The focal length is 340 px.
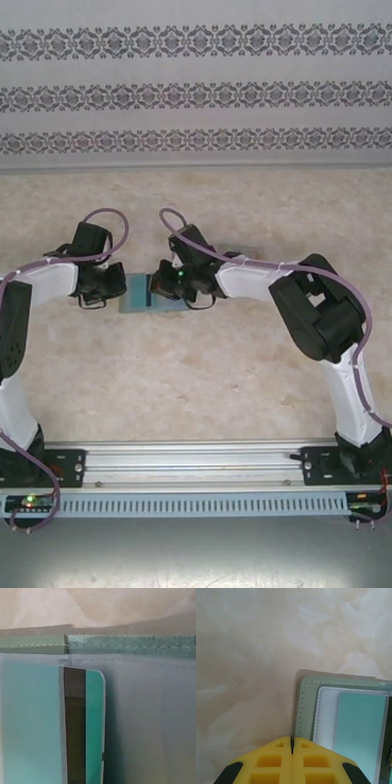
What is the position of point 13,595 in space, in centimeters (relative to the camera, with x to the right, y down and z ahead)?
(-3.0, -3.2, 12.1)

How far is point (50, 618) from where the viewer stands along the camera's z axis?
0.361ft

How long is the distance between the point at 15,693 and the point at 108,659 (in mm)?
47

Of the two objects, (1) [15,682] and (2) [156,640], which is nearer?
(2) [156,640]

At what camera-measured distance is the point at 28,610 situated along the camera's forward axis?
0.117m

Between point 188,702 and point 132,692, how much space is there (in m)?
0.016

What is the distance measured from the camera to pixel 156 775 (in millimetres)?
87

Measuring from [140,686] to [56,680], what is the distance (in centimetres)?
3.2

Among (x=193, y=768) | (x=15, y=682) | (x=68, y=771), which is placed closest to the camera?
(x=193, y=768)

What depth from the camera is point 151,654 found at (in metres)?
0.085

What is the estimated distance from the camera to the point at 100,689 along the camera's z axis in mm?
92

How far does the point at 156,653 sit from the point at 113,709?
0.066 feet

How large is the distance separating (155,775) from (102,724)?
0.020 meters

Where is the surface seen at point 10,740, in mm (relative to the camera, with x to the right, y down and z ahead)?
(-34, 22, 133)

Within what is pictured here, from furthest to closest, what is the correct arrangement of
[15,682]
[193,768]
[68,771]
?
1. [15,682]
2. [68,771]
3. [193,768]

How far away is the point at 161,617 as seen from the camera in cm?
8.3

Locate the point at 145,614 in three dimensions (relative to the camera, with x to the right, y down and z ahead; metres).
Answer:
(0.012, -0.018, 0.086)

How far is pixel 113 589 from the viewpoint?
0.092m

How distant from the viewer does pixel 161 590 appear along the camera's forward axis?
0.082m

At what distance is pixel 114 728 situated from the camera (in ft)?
0.310

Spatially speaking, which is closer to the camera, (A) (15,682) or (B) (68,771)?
(B) (68,771)
